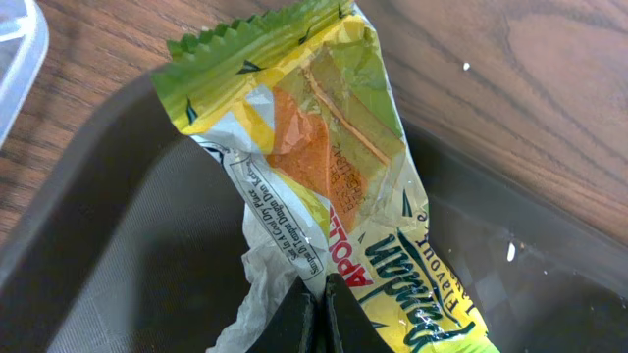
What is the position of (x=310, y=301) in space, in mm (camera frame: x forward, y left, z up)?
(78, 1, -31)

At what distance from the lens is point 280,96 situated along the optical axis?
7.8 centimetres

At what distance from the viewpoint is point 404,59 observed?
12.7 cm

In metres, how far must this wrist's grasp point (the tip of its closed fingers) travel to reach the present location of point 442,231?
0.055

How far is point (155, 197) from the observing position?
3.55 inches

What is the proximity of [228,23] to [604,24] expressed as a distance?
0.201m

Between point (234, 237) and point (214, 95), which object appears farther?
point (234, 237)

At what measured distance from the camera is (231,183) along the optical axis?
9.8 centimetres

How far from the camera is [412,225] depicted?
9.1 cm

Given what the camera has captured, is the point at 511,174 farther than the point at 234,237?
Yes

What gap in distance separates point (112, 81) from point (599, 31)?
23.1 centimetres

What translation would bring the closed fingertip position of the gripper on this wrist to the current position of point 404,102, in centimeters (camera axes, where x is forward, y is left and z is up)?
(2.7, -3.5, 6.2)

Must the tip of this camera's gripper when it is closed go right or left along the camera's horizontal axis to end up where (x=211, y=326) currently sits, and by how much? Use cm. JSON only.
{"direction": "left", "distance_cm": 2.9}

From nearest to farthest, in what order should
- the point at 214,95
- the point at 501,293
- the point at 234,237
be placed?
1. the point at 214,95
2. the point at 234,237
3. the point at 501,293

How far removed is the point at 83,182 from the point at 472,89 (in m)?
0.145

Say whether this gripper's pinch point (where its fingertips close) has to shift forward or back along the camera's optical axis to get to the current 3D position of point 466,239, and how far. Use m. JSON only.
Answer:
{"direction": "forward", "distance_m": 0.027}

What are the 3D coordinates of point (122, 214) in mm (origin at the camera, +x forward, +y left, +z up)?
(87, 53, -10)

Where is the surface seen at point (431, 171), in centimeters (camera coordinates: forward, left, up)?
(12.0, -4.3, 0.2)

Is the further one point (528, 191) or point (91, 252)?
point (528, 191)

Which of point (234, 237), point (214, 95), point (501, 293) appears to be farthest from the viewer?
point (501, 293)

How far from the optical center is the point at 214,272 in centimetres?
9.3

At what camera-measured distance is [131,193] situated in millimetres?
88

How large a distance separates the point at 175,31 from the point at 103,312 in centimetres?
8.3

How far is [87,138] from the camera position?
87 mm

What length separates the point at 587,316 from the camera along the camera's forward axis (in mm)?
137

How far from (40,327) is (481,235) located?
0.141 m

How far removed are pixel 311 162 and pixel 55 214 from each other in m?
0.068
